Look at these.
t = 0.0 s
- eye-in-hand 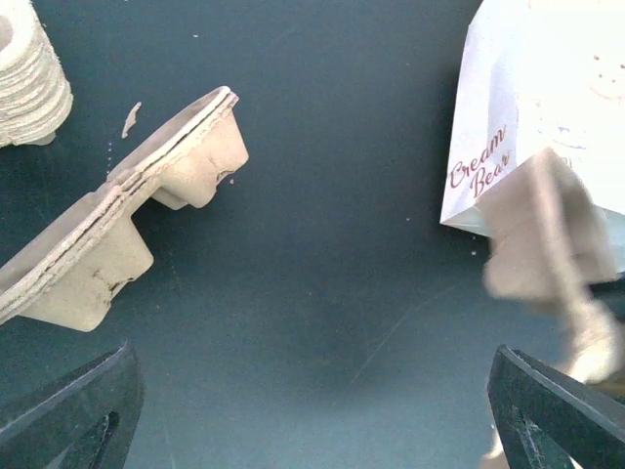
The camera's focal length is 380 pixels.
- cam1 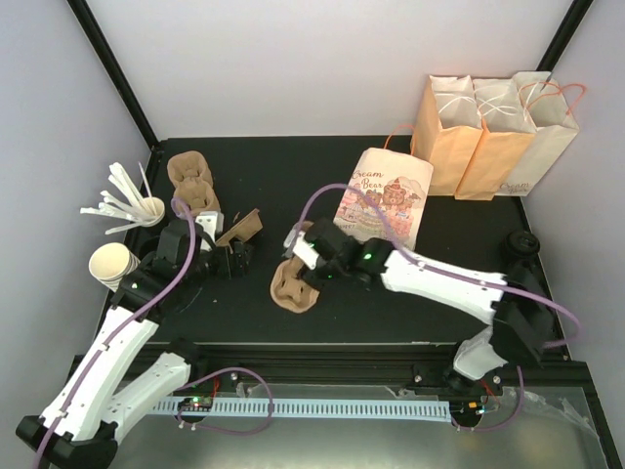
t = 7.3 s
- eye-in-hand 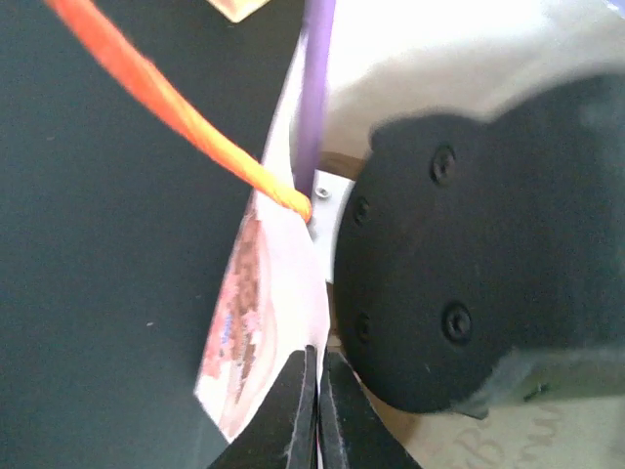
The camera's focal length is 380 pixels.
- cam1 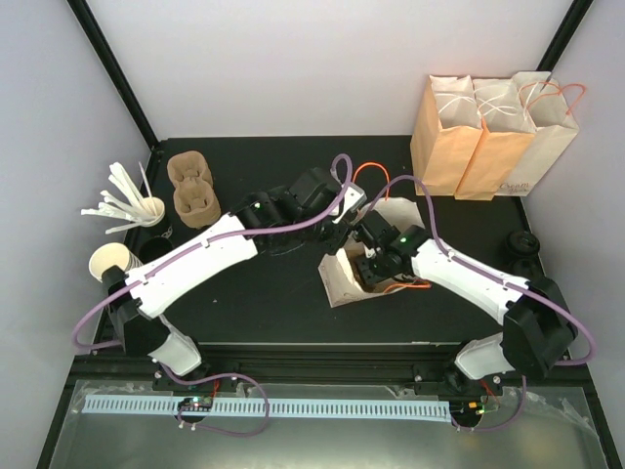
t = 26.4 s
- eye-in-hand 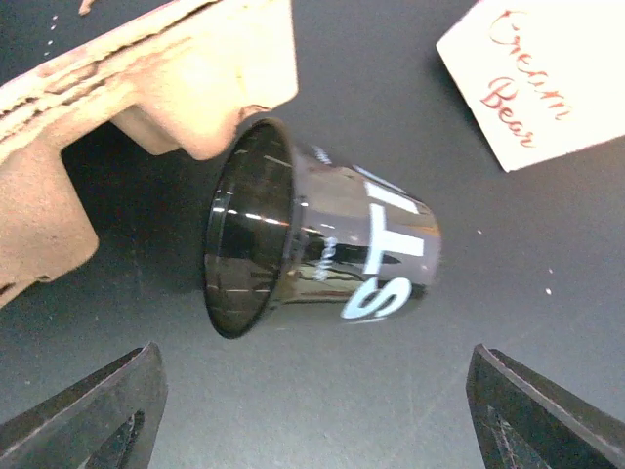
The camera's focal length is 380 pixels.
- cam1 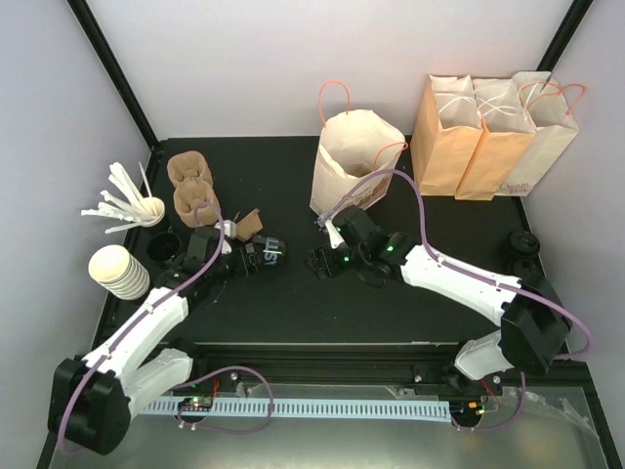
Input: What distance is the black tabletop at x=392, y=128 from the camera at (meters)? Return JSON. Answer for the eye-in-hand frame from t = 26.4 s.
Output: {"answer_m": 0.261}
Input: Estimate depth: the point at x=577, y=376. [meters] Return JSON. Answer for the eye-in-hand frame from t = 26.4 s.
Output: {"answer_m": 0.288}
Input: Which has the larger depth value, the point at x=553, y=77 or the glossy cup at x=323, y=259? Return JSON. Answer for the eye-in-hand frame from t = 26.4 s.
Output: {"answer": "point at x=553, y=77"}
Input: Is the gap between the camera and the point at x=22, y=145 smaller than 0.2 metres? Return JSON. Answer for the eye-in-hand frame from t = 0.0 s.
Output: {"answer": false}
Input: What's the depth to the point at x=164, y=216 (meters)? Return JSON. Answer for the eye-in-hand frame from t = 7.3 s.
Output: {"answer_m": 0.363}
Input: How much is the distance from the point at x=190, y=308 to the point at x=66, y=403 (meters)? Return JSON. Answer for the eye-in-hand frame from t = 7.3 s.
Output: {"answer_m": 0.122}
